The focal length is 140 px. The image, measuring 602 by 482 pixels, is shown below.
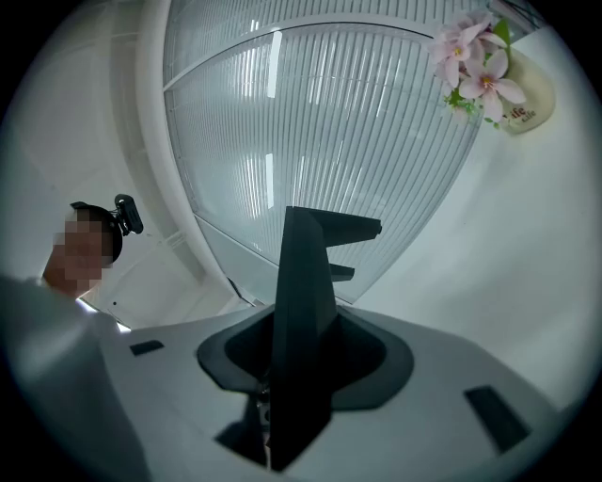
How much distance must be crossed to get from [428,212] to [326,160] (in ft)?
1.111

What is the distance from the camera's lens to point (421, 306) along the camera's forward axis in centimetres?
46.9

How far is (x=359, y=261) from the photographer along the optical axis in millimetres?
554

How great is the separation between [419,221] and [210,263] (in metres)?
2.385

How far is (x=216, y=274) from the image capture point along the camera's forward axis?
2159 mm

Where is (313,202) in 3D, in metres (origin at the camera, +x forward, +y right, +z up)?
(0.507, 0.038, 0.126)

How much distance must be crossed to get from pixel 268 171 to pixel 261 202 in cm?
16.4

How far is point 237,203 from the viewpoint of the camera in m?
0.731

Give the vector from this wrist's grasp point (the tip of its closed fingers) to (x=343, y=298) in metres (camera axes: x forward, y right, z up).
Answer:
(0.640, 0.234, -0.291)

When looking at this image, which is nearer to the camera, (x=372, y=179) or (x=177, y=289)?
(x=372, y=179)

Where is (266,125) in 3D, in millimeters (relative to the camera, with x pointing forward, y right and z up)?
(407, -126, 384)

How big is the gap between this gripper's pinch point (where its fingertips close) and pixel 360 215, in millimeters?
414

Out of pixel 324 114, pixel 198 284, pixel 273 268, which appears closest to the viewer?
pixel 324 114

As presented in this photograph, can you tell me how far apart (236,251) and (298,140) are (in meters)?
0.958

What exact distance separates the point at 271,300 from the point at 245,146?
4.474 feet

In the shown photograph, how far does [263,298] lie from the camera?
148.4cm

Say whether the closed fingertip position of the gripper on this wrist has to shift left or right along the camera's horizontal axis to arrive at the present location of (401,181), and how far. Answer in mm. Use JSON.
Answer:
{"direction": "right", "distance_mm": 275}

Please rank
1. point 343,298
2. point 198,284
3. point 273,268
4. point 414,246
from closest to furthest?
point 414,246 → point 343,298 → point 273,268 → point 198,284

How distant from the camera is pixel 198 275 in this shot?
2.525 metres

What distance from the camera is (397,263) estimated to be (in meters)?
0.426

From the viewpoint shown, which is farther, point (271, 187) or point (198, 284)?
point (198, 284)

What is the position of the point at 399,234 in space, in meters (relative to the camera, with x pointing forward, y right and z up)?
(0.415, 0.314, 0.009)

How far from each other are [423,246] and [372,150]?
309mm

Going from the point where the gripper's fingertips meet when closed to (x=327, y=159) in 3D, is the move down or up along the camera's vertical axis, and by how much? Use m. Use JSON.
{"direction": "up", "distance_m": 0.289}

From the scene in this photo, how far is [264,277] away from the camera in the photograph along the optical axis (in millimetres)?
1090

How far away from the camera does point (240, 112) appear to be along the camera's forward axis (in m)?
0.411
